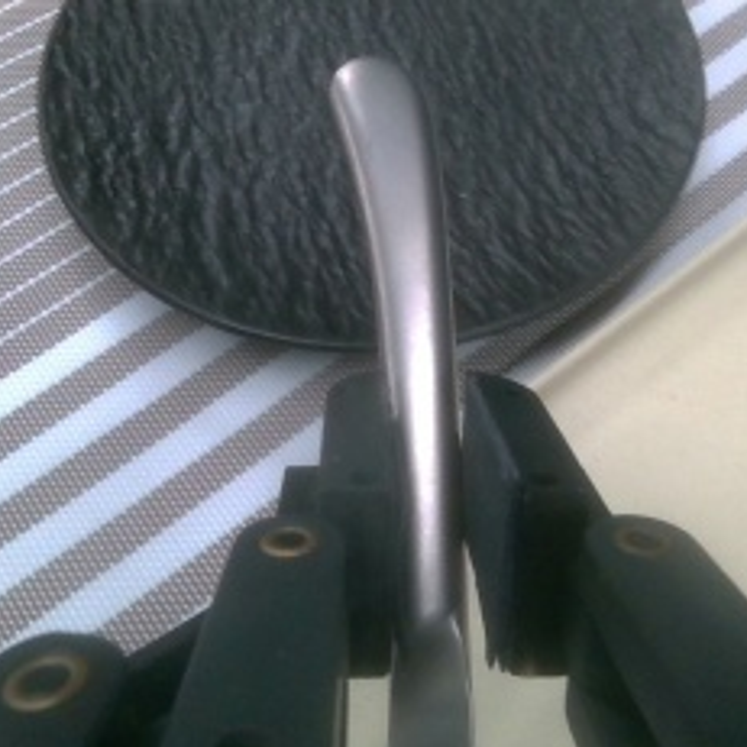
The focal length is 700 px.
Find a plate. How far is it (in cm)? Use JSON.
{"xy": [208, 147], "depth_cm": 22.4}
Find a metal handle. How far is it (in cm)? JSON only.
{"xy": [405, 305], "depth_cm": 9.5}
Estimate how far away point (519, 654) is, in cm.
7.8
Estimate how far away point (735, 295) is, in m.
0.208
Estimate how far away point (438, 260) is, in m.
0.097
